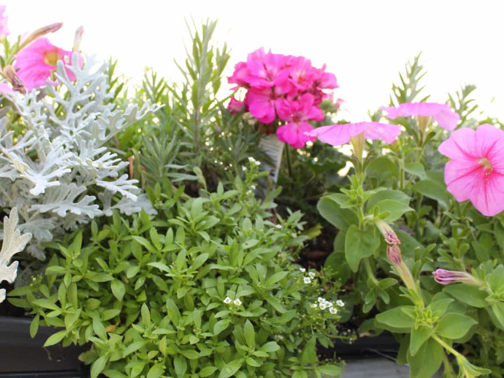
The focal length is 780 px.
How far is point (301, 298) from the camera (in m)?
0.587
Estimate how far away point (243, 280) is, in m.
0.565
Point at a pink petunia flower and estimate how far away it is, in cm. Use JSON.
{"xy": [355, 130], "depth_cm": 58.6}
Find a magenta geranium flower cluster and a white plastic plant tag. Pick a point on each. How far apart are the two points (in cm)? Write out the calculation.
Magenta geranium flower cluster: pixel (283, 93), depth ~ 68.4 cm
White plastic plant tag: pixel (272, 153), depth ~ 72.7 cm
Offset in the image plane ~ 5.2 cm
Depth offset = 72.7 - 68.4 = 4.3 cm
Distance = sqrt(offset in the image plane**2 + depth offset**2) = sqrt(5.2**2 + 4.3**2) = 6.7 cm
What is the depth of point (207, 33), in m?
0.658
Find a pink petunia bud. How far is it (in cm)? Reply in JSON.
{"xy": [456, 277], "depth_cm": 54.8}
